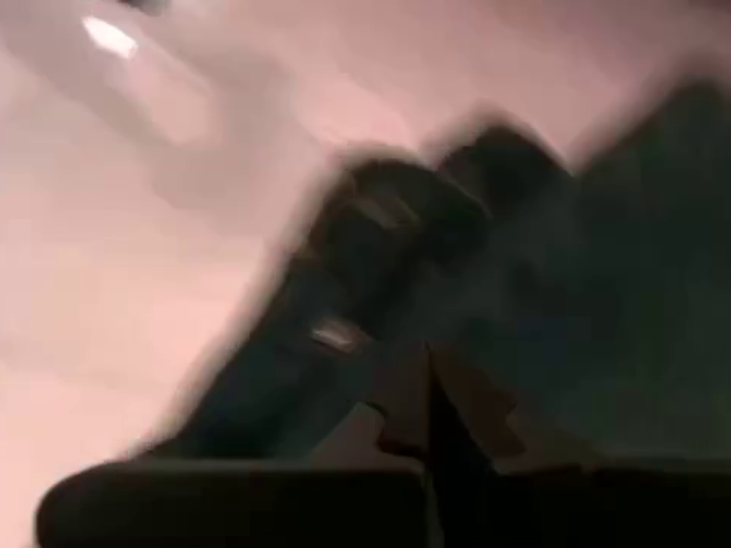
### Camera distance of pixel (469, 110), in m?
Pixel (469, 110) has a depth from the camera of 0.255 meters.

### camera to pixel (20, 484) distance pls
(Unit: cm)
From the viewpoint of this photo, pixel (20, 484) is 23.6 centimeters away.

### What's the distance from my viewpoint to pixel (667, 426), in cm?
Pixel (667, 426) lies at roughly 17.5 centimeters from the camera.

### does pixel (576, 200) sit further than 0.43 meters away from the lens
no

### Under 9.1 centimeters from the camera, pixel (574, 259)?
no

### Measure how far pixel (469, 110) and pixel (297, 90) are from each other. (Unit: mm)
Pixel (297, 90) lies at a distance from pixel (469, 110) of about 103 millimeters.

